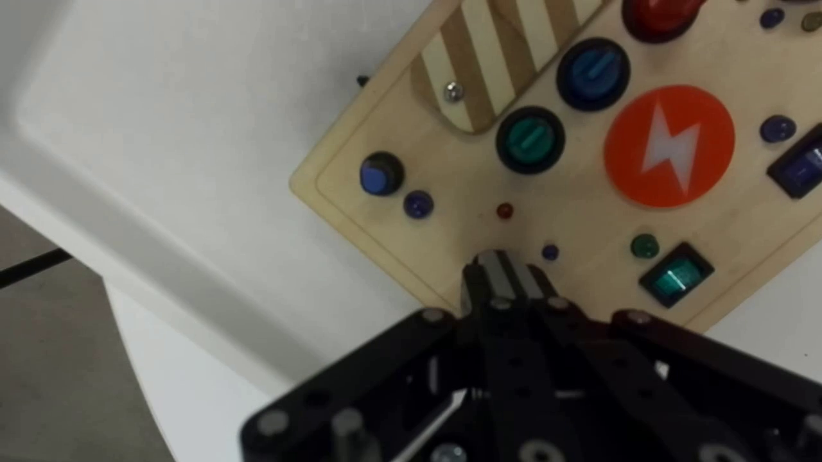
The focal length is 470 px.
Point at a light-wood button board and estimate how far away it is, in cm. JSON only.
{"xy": [749, 226], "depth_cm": 15.8}
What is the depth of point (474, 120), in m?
0.154
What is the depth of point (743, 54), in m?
0.146
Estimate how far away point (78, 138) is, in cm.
20.6
